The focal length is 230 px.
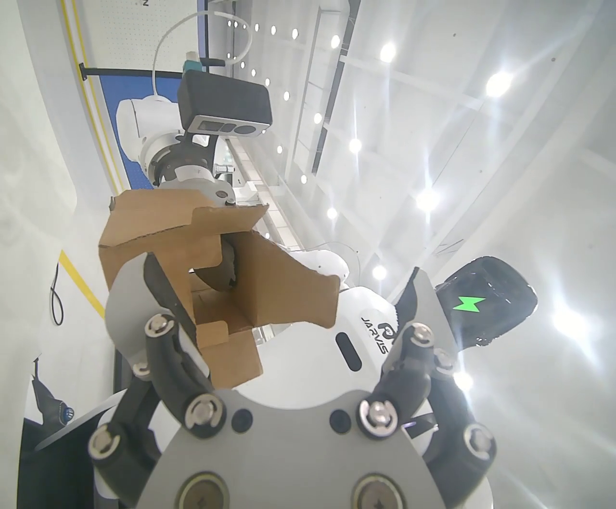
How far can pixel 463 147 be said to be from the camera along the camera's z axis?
11.292ft

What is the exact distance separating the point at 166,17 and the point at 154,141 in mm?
2735

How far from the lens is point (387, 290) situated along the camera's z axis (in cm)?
500.2

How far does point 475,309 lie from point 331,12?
252.73 inches

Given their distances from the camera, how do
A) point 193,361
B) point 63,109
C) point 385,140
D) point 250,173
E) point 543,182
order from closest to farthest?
1. point 193,361
2. point 63,109
3. point 543,182
4. point 385,140
5. point 250,173

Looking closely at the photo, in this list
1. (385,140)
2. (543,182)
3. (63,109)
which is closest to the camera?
(63,109)

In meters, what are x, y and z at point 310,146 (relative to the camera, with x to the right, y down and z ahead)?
(0.404, -2.875, 5.848)

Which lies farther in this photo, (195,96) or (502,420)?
(502,420)

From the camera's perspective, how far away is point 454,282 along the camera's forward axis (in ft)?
1.664

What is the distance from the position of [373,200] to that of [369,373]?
16.110 ft

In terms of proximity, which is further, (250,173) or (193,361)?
(250,173)

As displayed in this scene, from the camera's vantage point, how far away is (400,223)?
4519 mm

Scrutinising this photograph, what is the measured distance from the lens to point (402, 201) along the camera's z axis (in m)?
4.318

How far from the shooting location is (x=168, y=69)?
83.47 inches

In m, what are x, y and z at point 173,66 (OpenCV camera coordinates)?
(-1.176, -1.863, 2.110)

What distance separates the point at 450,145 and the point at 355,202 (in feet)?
6.757

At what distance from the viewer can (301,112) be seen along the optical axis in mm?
5744

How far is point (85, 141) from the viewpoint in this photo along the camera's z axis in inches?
76.76

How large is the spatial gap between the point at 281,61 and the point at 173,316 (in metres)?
7.686

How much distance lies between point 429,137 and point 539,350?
344.3 cm

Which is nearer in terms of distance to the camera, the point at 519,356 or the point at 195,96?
the point at 195,96

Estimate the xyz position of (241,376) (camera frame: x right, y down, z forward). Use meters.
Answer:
(-0.037, 0.083, 0.161)

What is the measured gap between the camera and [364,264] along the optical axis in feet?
17.325
